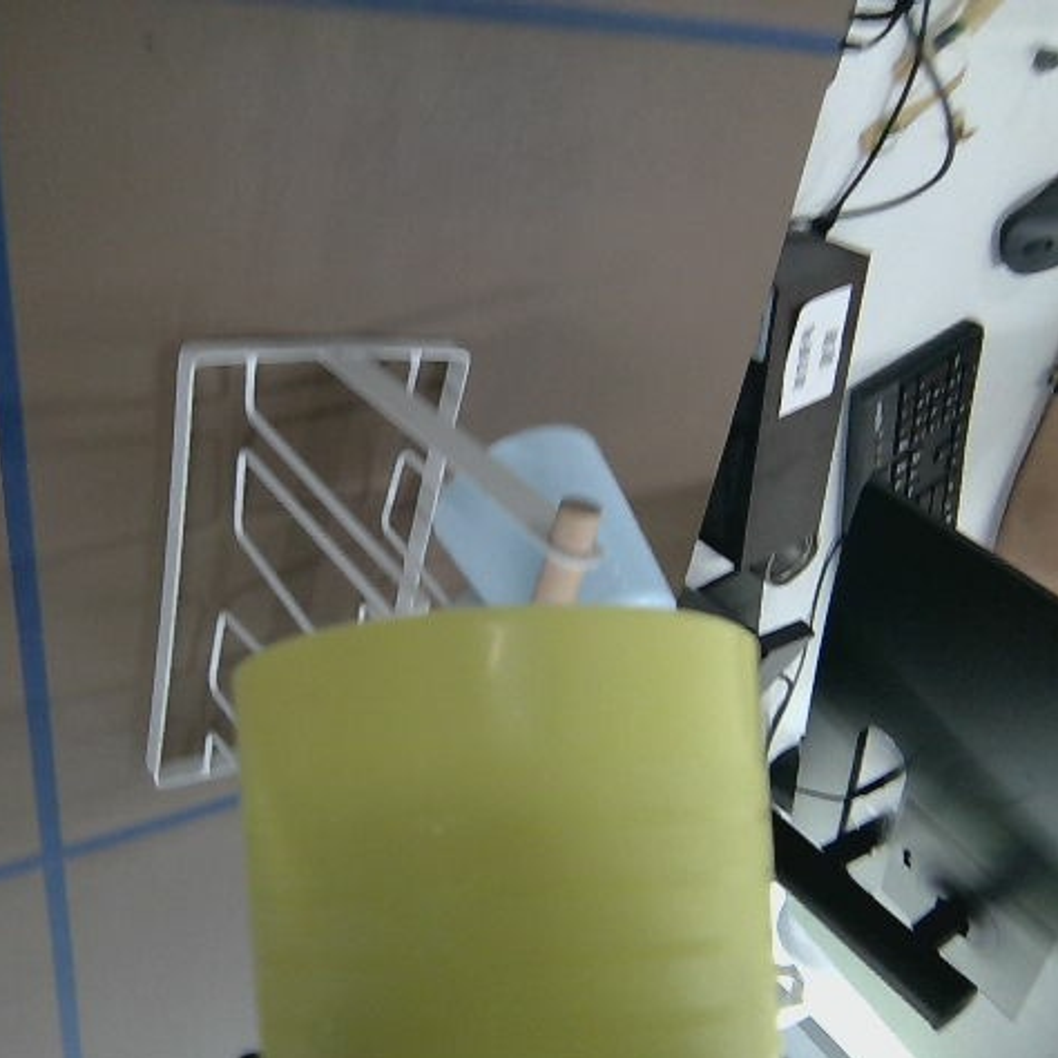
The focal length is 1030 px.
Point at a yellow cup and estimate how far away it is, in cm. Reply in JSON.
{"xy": [505, 804], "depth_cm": 10.8}
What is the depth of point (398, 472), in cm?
48.3
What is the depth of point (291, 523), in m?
0.48
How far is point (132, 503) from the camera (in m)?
0.43
